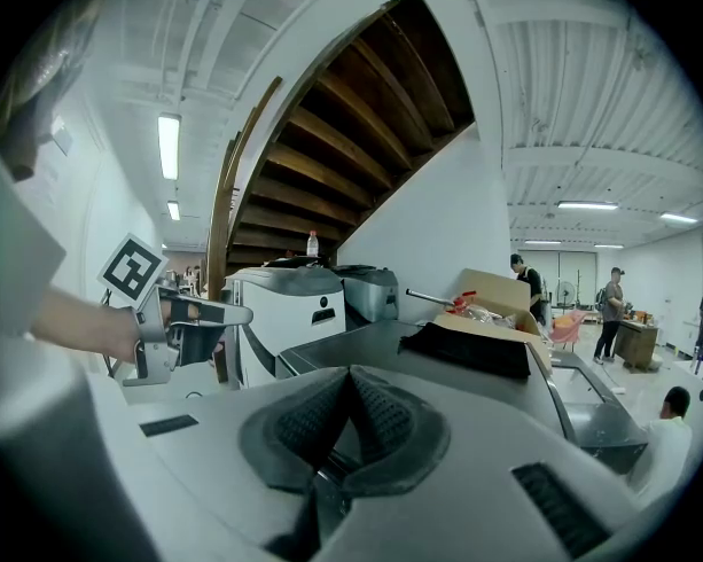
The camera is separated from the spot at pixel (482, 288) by 3.7 feet.
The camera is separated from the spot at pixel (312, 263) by 2.7 feet.
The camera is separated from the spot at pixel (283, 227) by 4.9 feet.
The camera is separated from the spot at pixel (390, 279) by 4.4 feet.
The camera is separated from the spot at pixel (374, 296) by 4.1 feet.
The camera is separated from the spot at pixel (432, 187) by 4.5 feet.
